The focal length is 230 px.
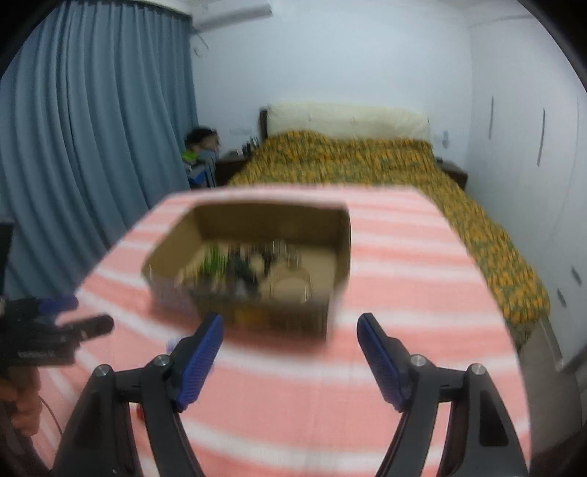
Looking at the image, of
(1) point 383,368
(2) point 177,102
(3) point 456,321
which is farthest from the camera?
(2) point 177,102

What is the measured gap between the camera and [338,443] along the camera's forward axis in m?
0.170

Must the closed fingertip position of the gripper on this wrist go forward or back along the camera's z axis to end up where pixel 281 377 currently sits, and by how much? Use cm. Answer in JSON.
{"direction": "forward", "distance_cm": 11.1}

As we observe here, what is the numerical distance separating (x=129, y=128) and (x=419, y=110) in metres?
2.655

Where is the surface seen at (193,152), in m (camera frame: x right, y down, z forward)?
(-0.986, -1.057, 2.027)

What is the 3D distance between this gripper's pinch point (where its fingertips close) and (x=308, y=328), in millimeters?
149

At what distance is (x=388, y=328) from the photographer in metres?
0.277

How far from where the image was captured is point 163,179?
1601mm

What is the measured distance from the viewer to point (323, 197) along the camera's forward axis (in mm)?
597

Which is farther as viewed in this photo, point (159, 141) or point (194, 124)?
point (194, 124)

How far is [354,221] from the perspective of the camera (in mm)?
494

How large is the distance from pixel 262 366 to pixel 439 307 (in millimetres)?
275

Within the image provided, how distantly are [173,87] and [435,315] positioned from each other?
8.425 feet

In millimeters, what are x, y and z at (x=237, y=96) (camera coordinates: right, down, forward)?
(-550, -1691, 1947)

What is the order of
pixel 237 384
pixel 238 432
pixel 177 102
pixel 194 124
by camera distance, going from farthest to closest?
pixel 194 124, pixel 177 102, pixel 237 384, pixel 238 432

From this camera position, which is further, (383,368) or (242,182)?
(242,182)

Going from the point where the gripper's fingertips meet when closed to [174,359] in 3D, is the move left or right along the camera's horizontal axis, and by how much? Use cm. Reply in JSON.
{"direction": "left", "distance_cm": 4.8}

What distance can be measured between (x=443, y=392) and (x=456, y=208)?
1.438m

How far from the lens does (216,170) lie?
2.238 metres

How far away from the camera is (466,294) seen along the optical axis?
295mm

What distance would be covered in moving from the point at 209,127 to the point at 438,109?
258.5 centimetres

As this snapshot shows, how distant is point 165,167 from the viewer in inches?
62.12

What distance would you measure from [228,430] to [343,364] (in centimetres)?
16.0

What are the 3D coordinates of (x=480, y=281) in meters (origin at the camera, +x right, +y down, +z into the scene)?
(0.363, 0.053, 0.309)

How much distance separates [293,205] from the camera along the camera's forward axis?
381 millimetres

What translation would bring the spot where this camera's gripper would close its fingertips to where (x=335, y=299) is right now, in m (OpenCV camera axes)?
(0.049, 0.014, 0.109)

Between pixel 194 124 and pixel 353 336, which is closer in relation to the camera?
pixel 353 336
